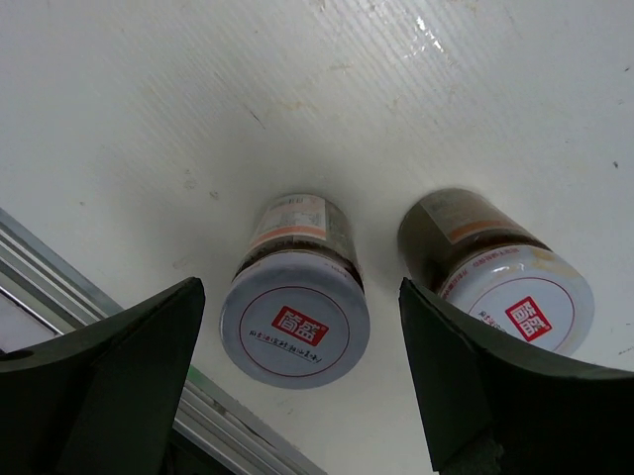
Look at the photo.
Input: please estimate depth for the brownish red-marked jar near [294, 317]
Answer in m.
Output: Estimated at 0.15 m.
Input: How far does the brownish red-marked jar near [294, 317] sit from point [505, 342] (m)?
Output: approx 0.08 m
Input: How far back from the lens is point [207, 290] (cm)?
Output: It's roughly 26 cm from the lens.
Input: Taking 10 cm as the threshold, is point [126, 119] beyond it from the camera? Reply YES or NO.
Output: YES.
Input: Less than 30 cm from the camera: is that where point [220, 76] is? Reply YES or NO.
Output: YES.
